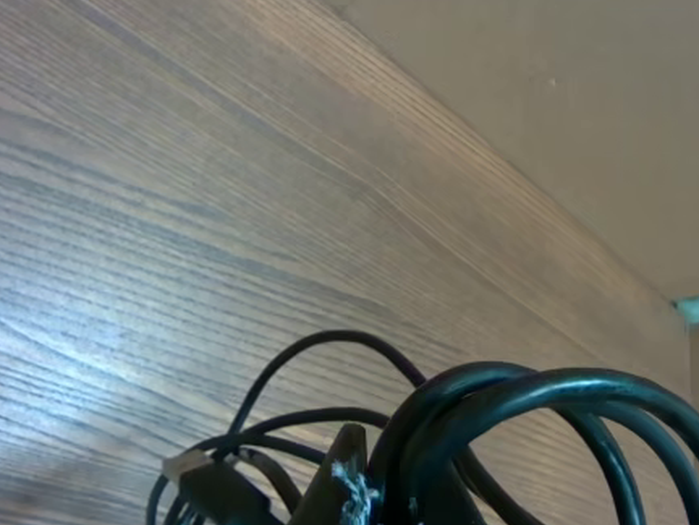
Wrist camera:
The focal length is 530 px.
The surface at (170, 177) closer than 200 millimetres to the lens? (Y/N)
N.

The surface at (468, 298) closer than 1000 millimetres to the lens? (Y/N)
Y.

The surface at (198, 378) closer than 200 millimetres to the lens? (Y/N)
N.

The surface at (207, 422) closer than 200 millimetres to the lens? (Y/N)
N.

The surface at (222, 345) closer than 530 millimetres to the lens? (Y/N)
Y.

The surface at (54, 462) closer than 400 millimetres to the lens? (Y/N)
Y.

